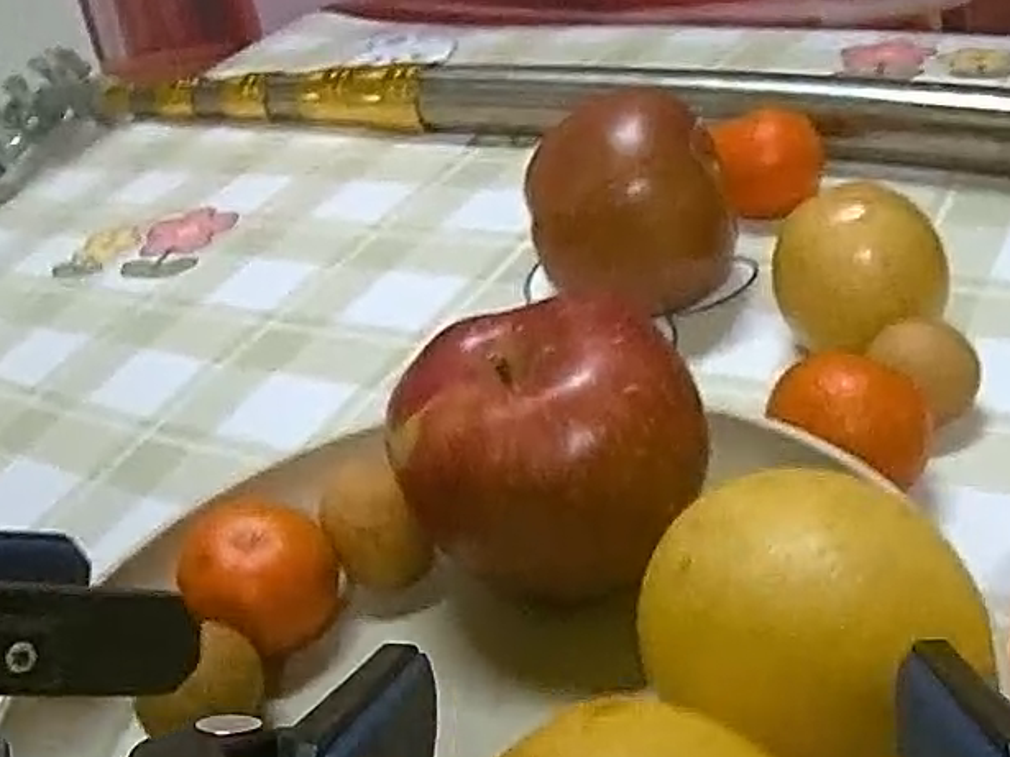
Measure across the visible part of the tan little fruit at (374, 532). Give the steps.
True size ≈ 3.1 cm
Endpoints: (340, 463), (401, 587)
Size in the image = √((401 − 340)² + (587 − 463)²) = 138 px
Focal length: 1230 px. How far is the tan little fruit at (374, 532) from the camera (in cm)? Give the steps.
Depth = focal length × true size / size in the image = 1230 × 3.1 / 138 = 27.6 cm
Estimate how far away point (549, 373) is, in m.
0.237
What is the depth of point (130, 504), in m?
0.327
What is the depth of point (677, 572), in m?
0.199
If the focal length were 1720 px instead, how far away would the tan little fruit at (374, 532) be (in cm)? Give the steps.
Depth = focal length × true size / size in the image = 1720 × 3.1 / 138 = 38.6 cm
